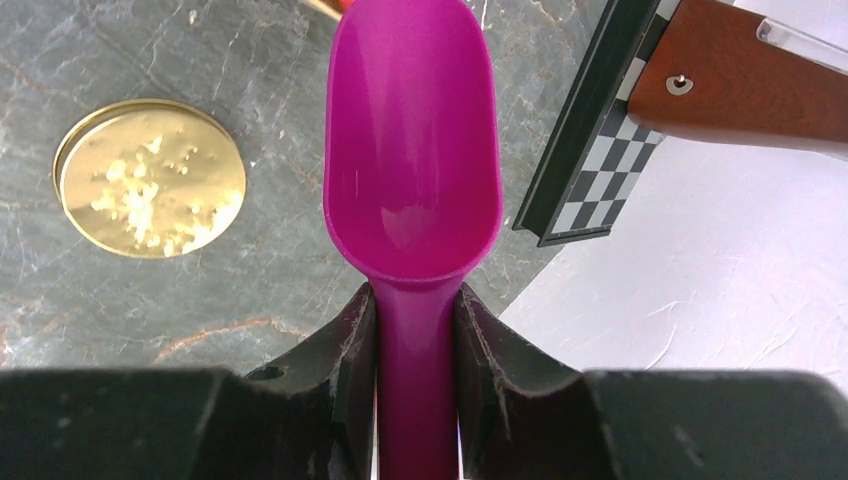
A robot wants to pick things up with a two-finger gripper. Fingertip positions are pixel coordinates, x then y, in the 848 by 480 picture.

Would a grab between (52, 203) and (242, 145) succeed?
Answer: Yes

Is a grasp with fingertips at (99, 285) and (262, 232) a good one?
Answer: No

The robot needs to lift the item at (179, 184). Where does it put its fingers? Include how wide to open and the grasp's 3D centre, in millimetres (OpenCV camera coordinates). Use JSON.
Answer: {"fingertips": [[55, 208], [246, 161]], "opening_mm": 90, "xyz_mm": [-136, -31, 223]}

